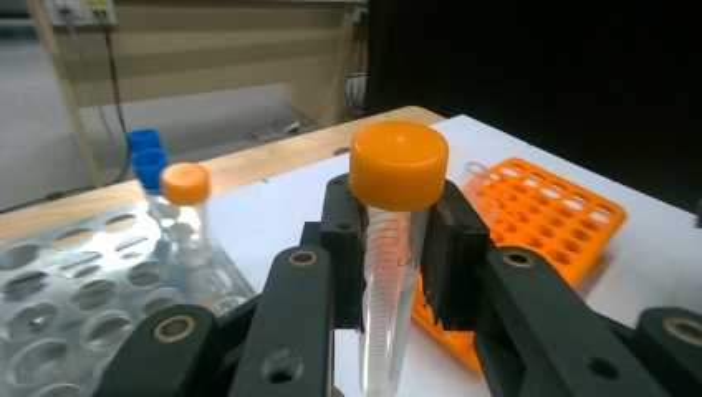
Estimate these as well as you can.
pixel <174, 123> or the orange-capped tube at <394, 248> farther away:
pixel <174, 123>
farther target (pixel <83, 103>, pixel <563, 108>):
pixel <83, 103>
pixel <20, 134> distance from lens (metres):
1.71
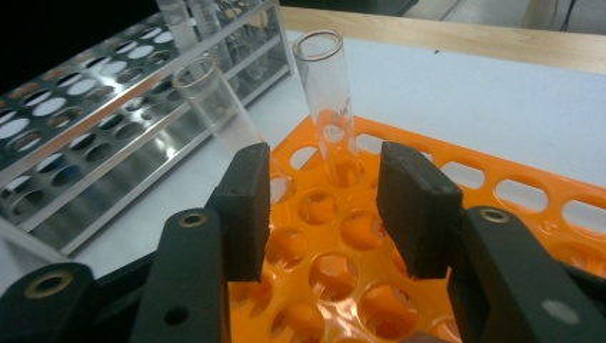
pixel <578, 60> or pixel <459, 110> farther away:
pixel <578, 60>
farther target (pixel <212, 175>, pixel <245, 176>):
pixel <212, 175>
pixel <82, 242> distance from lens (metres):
0.20
